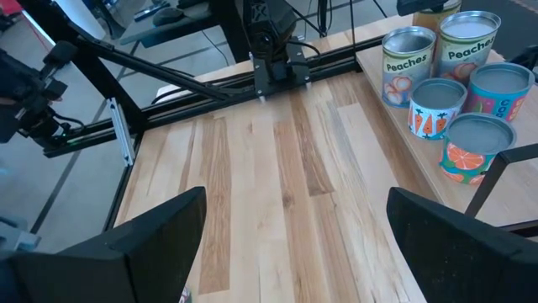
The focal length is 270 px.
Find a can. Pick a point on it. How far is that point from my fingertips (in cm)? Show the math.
Where the fingertips would meet: pixel (299, 200), depth ≈ 10.9 cm
Can: pixel (409, 41), depth ≈ 38.1 cm
Forward = object depth - fingertip depth = 38.1 - 10.9 = 27.2 cm
Right of the fingertips ≈ 18.2 cm
Down from the fingertips ≈ -17.6 cm
Straight-line distance = sqrt(forward^2 + right^2 + down^2) = sqrt(27.2^2 + 18.2^2 + (-17.6)^2) = 37.2 cm
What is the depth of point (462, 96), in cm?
34.2
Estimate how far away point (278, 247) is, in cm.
38.8
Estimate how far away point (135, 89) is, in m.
2.189
